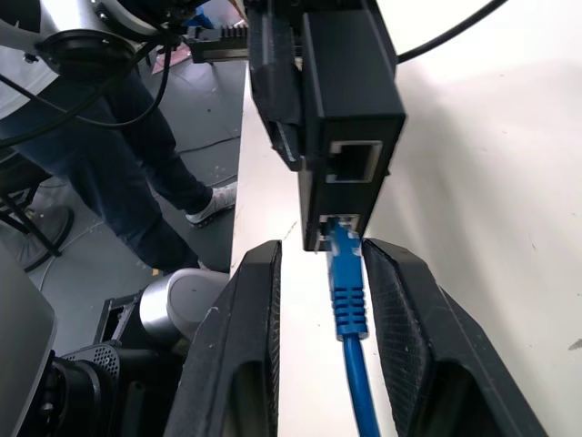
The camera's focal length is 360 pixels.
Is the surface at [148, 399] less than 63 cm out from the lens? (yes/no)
Yes.
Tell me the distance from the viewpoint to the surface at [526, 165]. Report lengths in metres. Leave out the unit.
0.210
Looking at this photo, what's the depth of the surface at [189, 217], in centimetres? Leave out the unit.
121.3
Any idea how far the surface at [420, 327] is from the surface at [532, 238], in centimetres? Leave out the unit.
16.4
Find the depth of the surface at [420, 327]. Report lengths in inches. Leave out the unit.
2.4
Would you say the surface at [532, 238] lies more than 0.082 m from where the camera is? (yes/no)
Yes.
